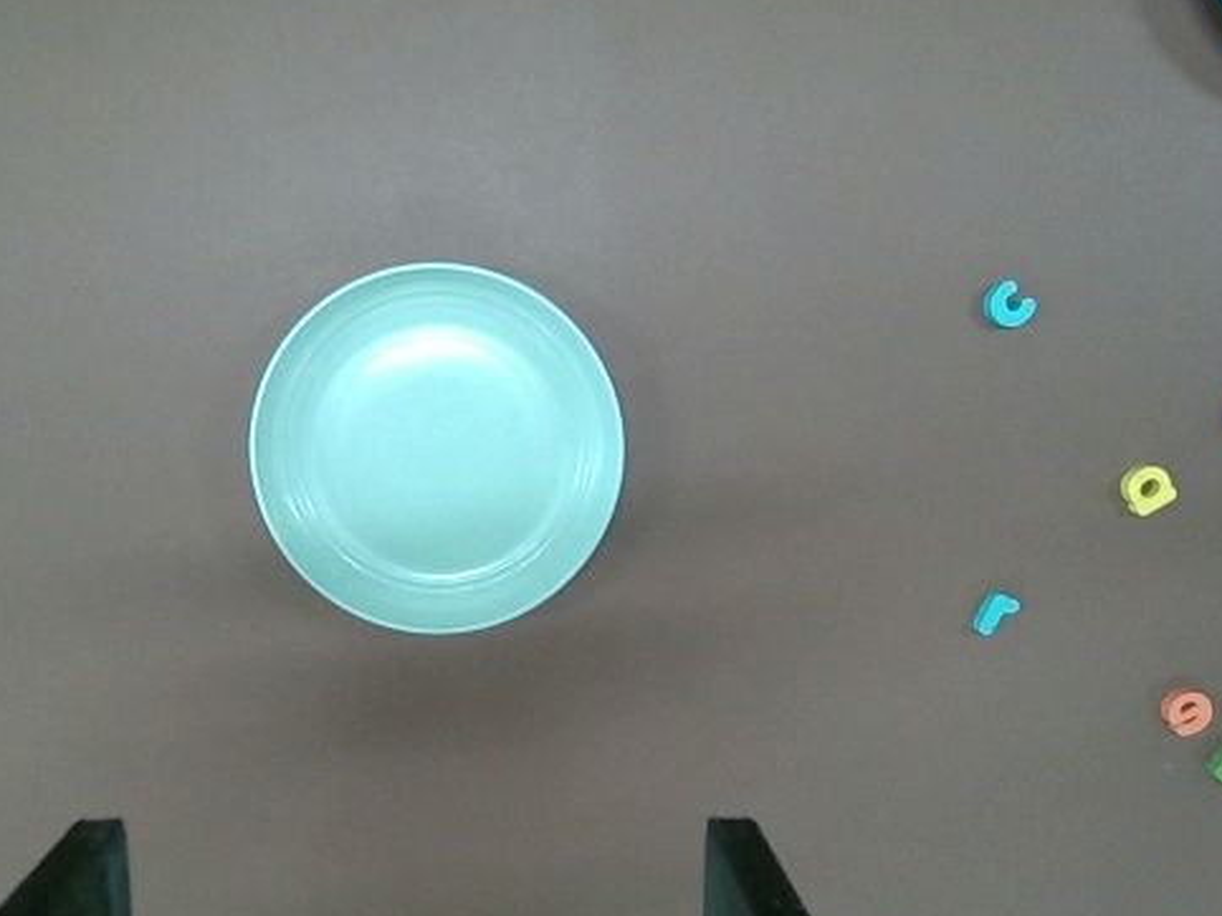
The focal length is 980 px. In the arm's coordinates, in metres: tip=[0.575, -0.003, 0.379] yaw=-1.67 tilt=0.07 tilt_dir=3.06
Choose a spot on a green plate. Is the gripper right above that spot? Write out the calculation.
Green plate: pixel (438, 449)
Spot straight below the gripper: (461, 473)
Error right in the picture ~ -0.012 m
Error up in the picture ~ 0.013 m
Picture right, in the arm's axes = (cos(yaw), sin(yaw)) = (cos(-1.67), sin(-1.67)) = (-0.099, -0.995)
Picture up, in the arm's axes = (-sin(yaw), cos(yaw)) = (0.995, -0.099)
Move = error right * picture right + error up * picture up = -0.012 * (-0.099, -0.995) + 0.013 * (0.995, -0.099) = (0.014, 0.011) m
Goal = tip + move = (0.575, -0.003) + (0.014, 0.011) = (0.589, 0.008) m
Length of the move = sqrt(0.014**2 + 0.011**2) = 0.018 m
Lined up (within 0.02 m)? 0.018 < 0.02, so yes
